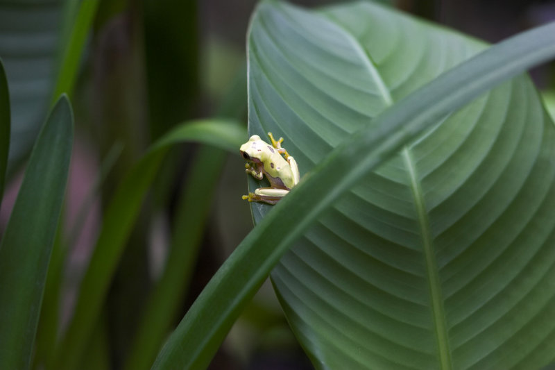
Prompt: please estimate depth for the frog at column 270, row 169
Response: The camera's distance to the frog at column 270, row 169 comes out to 0.289 metres.

